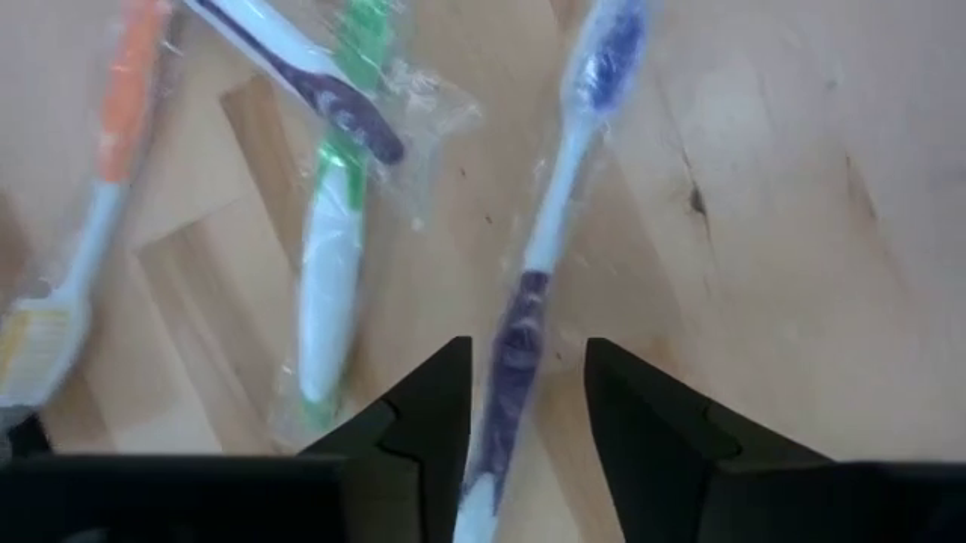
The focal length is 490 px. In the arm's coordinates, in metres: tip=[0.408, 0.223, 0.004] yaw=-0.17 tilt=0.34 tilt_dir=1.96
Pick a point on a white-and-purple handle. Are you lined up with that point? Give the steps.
White-and-purple handle: pixel (532, 287)
Spot straight below the gripper: (534, 346)
Error right in the image ~ 0.000 m
Error up in the image ~ 0.014 m
Image right, in the arm's axes = (cos(yaw), sin(yaw)) = (cos(-0.17), sin(-0.17)) = (0.986, -0.169)
Image up, in the arm's axes = (-sin(yaw), cos(yaw)) = (0.169, 0.986)
Move = error right * image right + error up * image up = 0.000 * (0.986, -0.169) + 0.014 * (0.169, 0.986) = (0.002, 0.014) m
Target = tip + move = (0.408, 0.223) + (0.002, 0.014) = (0.410, 0.237) m
Length of the move = sqrt(0.002**2 + 0.014**2) = 0.014 m
Lined up (within 0.02 m)? 0.014 < 0.02, so yes
